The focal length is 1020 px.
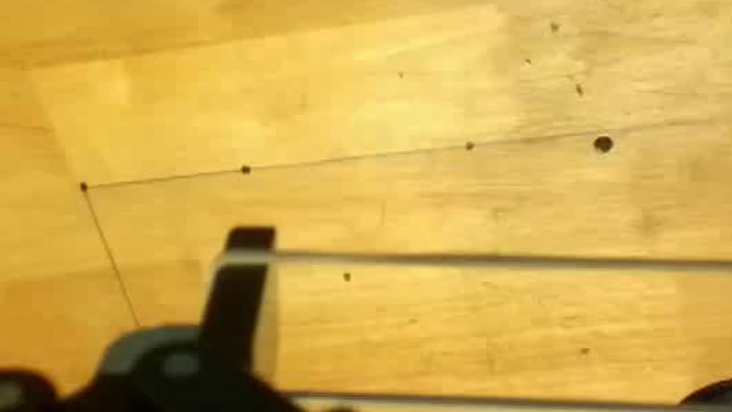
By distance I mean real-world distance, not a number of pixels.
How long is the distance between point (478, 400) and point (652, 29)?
0.25m

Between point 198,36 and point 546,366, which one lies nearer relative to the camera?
point 198,36

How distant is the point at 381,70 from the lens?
0.53m

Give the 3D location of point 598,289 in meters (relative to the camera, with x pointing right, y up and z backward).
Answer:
(0.129, -0.046, -0.574)

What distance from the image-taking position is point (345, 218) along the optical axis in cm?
58.0

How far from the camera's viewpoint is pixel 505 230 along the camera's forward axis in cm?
56.5

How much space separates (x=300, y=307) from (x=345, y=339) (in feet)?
0.11

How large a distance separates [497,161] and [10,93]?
11.02 inches

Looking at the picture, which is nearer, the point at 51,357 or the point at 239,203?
the point at 239,203

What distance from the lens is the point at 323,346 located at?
630 mm

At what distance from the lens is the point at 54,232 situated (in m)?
0.63

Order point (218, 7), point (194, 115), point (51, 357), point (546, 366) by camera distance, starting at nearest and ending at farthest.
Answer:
point (218, 7) → point (194, 115) → point (546, 366) → point (51, 357)

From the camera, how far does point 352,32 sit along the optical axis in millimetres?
521

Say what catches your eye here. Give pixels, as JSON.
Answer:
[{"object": "rubber band", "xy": [521, 262]}]

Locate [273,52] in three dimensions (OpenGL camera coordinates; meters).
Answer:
(-0.049, 0.082, -0.535)

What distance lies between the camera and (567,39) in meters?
0.50

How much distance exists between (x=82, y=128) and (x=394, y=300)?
20.7 cm

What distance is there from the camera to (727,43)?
48.8 centimetres
